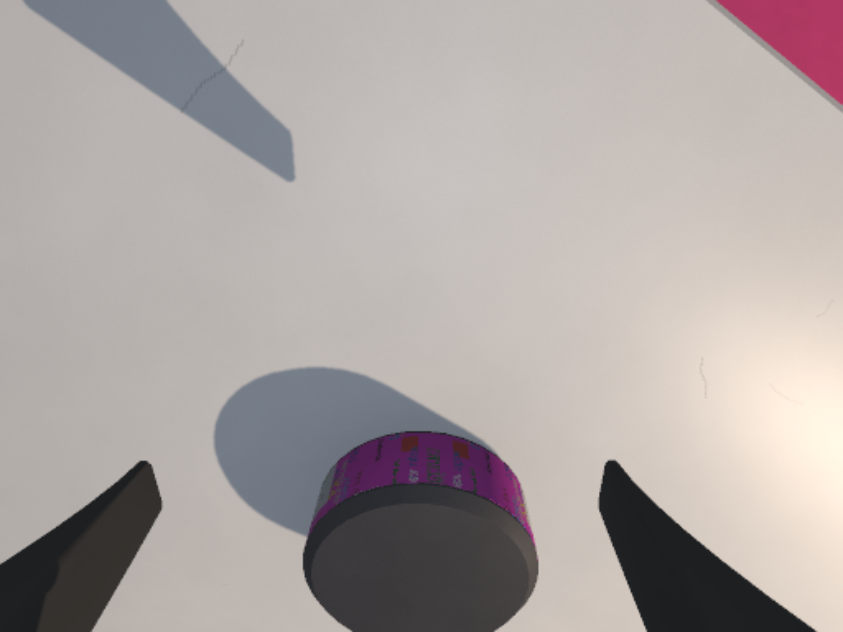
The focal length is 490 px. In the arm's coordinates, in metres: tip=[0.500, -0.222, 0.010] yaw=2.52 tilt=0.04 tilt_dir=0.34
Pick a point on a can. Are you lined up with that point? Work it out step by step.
Can: at (420, 537)
Where the gripper would land: (399, 337)
Error right in the image ≈ 0.008 m
Error up in the image ≈ -0.057 m
Image right, in the arm's axes = (cos(yaw), sin(yaw)) = (cos(2.52), sin(2.52)) = (-0.813, 0.582)
Image up, in the arm's axes = (-sin(yaw), cos(yaw)) = (-0.582, -0.813)
Move = error right × image right + error up × image up = 0.008 × (-0.813, 0.582) + (-0.057) × (-0.582, -0.813) = (0.027, 0.051) m
Goal = tip + move = (0.500, -0.222) + (0.027, 0.051) = (0.527, -0.171) m
Length of the move = √(0.027² + 0.051²) = 0.058 m
Lined up (within 0.02 m)? 0.058 ≥ 0.02, so no
